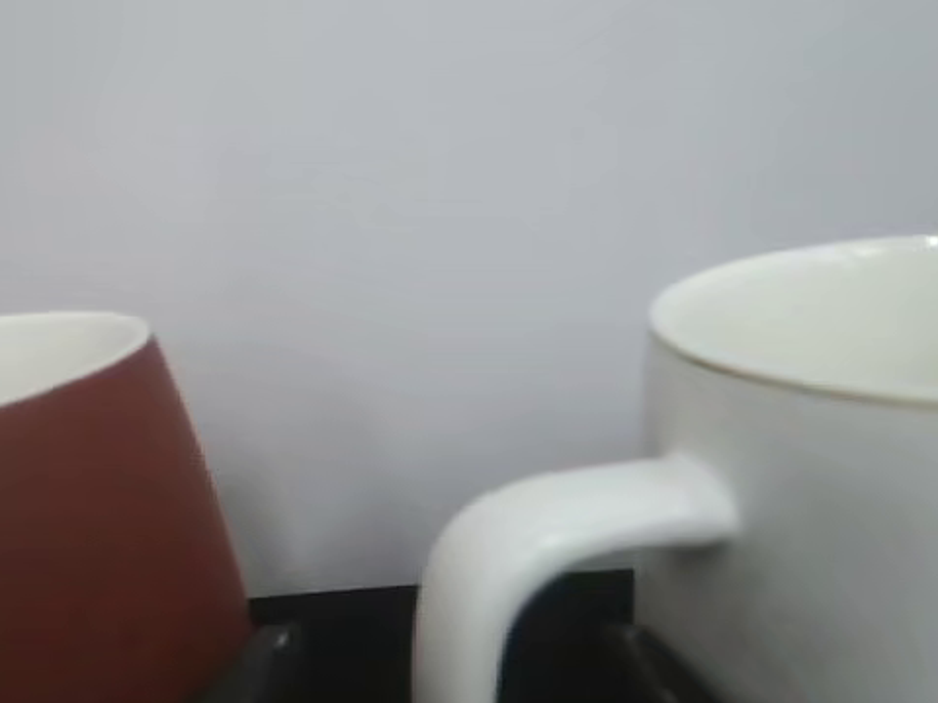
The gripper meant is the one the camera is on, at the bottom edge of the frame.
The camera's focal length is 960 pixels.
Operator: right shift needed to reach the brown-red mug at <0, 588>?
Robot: No.
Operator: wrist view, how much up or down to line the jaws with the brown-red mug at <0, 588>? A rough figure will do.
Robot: Up by 1 centimeter.
